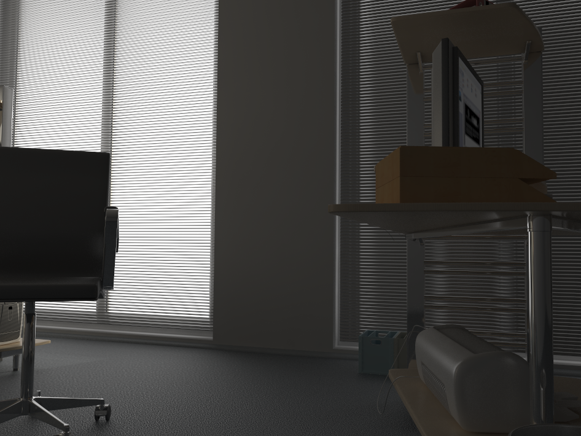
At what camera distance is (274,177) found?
11.4 feet

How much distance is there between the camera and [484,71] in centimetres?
317

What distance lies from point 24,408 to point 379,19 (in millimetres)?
2832

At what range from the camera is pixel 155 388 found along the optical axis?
2.50 metres

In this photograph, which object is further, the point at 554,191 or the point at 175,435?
the point at 554,191

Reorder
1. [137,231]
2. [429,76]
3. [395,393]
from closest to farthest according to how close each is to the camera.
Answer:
[395,393], [429,76], [137,231]

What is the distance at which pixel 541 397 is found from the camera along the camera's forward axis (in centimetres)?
100

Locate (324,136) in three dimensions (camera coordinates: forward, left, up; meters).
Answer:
(3.38, -0.21, 0.51)

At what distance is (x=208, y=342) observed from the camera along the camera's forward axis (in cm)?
354

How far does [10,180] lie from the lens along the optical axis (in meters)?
2.12

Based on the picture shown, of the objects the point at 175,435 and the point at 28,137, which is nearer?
the point at 175,435

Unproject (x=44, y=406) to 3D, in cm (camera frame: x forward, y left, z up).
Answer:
(190, 86, -66)

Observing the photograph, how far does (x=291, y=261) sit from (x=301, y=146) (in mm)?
723

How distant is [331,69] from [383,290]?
4.58ft

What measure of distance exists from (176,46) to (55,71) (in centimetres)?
104

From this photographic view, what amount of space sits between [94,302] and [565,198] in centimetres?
323

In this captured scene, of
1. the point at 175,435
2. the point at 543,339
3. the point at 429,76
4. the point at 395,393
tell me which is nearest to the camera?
the point at 543,339

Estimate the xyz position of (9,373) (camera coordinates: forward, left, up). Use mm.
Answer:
(2773, 1439, -794)

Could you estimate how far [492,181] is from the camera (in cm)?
106

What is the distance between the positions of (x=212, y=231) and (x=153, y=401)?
1.52 meters

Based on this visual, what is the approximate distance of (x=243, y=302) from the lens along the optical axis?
3.48 metres

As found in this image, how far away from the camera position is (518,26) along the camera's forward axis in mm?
1972

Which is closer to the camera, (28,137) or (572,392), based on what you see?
(572,392)
